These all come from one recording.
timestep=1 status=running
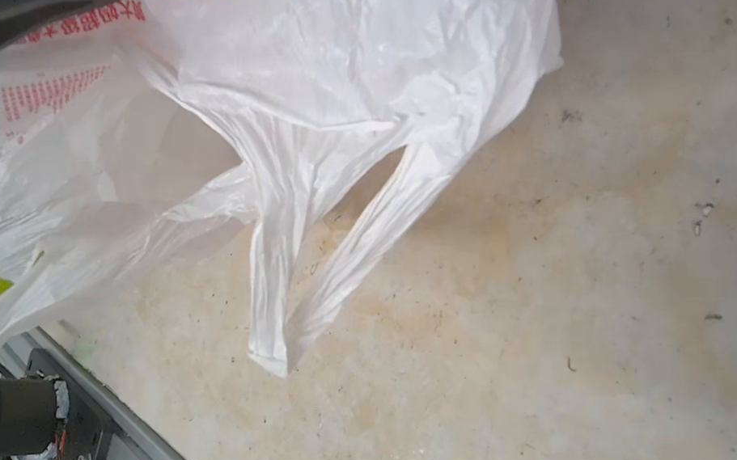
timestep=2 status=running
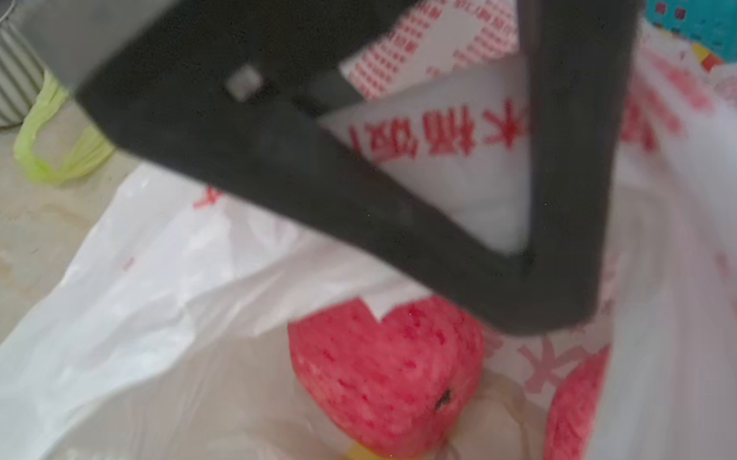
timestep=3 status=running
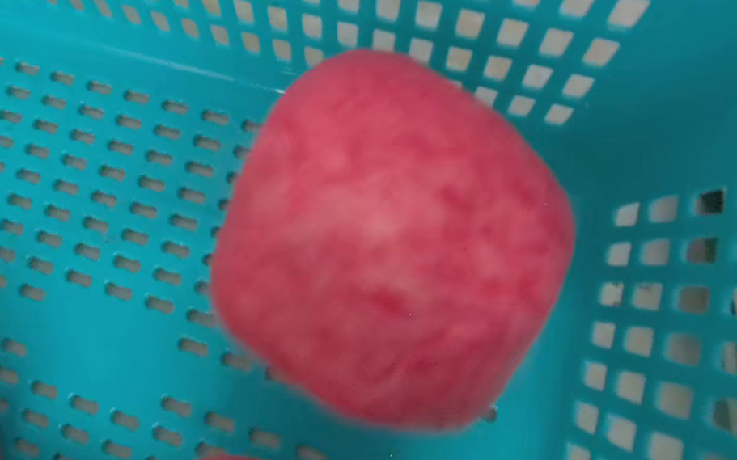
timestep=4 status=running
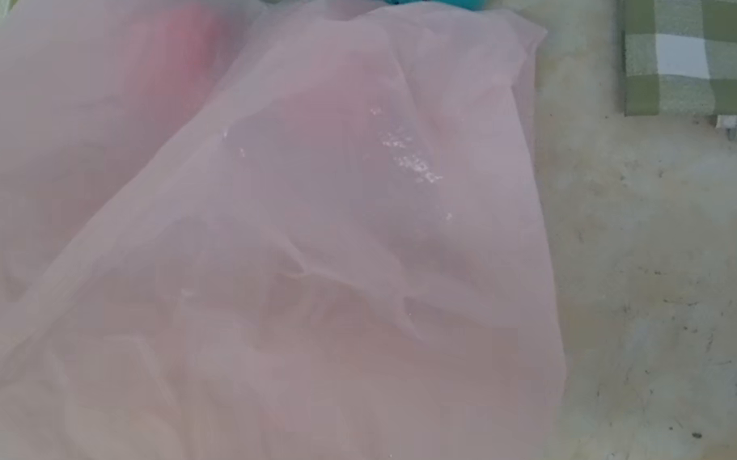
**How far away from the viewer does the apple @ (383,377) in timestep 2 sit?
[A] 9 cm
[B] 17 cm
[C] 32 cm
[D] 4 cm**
B

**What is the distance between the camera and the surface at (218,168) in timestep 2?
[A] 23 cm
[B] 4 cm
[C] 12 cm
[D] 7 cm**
D

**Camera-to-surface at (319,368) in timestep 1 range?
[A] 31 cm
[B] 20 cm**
A

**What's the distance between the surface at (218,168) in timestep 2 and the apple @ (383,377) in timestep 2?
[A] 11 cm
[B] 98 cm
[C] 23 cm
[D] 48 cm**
A

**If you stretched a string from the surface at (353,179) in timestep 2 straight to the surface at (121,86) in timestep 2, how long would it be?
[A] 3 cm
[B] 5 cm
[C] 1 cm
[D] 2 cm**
A

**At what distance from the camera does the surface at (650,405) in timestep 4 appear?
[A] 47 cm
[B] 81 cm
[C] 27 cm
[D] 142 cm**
C

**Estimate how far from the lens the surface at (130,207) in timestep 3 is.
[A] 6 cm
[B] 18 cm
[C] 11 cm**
B

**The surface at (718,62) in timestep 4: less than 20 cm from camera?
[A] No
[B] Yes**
A

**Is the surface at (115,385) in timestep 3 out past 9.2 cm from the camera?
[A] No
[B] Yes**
B

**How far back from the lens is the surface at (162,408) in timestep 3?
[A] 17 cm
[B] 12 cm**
A

